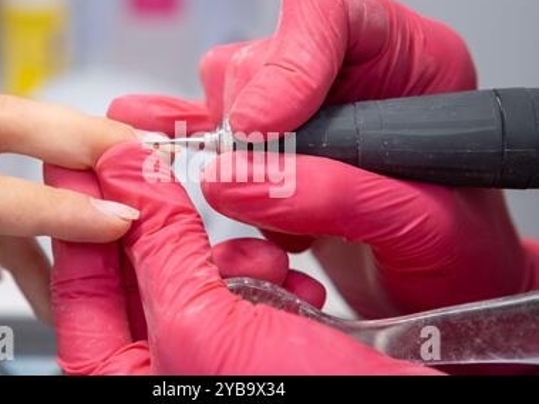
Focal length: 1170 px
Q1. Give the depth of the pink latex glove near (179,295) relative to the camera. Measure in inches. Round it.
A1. approx. 12 inches

